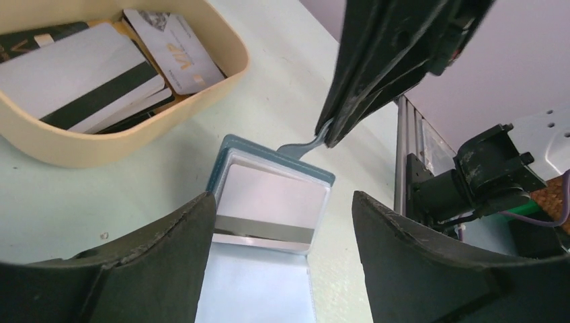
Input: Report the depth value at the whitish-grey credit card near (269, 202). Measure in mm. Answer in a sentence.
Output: The distance from the camera to the whitish-grey credit card near (269, 202) is 205 mm.
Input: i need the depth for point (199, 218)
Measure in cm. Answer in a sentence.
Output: The depth of point (199, 218) is 12.0 cm.
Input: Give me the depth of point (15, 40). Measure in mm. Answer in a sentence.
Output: From the lens, point (15, 40) is about 171 mm away.
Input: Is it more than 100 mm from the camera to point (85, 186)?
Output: yes
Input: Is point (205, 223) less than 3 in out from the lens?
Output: no
